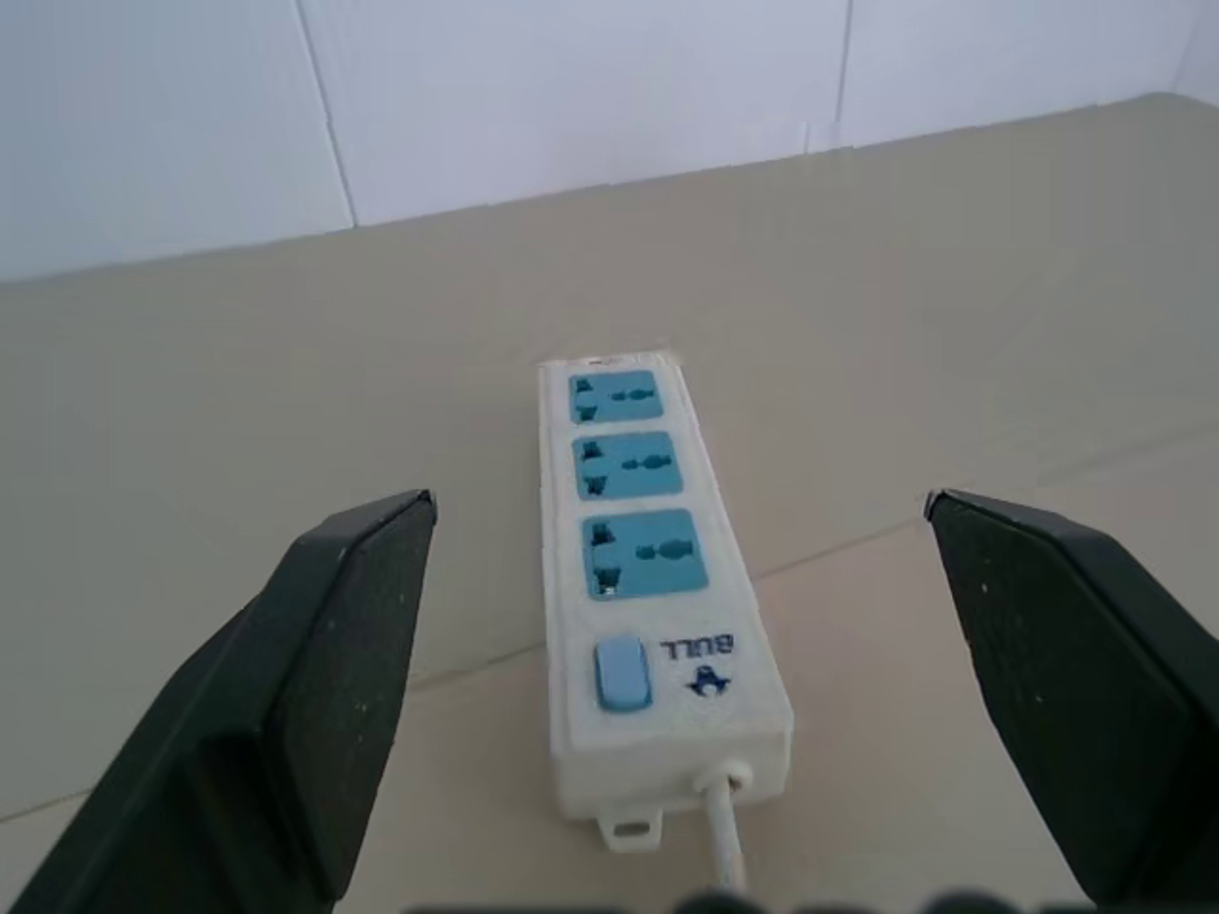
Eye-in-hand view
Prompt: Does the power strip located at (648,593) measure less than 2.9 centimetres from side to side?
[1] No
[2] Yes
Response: 1

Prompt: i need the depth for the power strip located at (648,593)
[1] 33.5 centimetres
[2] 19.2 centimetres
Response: 2

